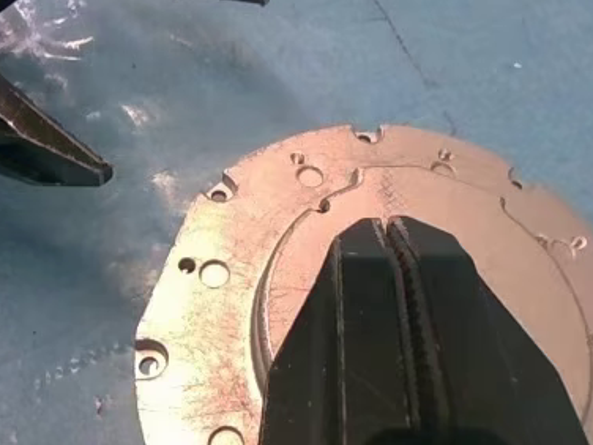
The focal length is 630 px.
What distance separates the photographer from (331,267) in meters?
0.09

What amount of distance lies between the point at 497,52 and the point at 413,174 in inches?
3.95

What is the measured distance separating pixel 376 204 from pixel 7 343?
3.76 inches

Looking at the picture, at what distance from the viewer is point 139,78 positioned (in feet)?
0.65

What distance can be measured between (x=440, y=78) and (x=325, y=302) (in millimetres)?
138

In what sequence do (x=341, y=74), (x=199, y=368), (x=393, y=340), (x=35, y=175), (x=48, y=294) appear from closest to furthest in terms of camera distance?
(x=393, y=340)
(x=199, y=368)
(x=35, y=175)
(x=48, y=294)
(x=341, y=74)

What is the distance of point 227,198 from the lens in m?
0.12

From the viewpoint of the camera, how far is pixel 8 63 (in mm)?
200

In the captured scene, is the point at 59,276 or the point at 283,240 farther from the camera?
the point at 59,276

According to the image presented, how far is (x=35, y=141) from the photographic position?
0.12m

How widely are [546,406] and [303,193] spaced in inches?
2.73

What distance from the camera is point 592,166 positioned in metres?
0.18

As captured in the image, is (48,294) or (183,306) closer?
(183,306)

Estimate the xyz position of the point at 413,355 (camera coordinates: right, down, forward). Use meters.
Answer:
(0.013, 0.014, 0.069)

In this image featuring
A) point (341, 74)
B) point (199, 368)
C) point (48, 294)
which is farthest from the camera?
point (341, 74)

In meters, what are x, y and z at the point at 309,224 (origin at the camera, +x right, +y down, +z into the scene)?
(0.003, 0.000, 0.120)

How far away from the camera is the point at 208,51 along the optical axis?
20.3 cm

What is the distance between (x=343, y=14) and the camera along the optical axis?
21.3 cm

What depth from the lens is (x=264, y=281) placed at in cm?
11.2

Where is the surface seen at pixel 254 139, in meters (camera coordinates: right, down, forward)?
(-0.012, -0.025, 0.185)

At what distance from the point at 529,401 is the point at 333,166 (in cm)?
7.3

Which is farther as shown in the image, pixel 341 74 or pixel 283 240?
pixel 341 74
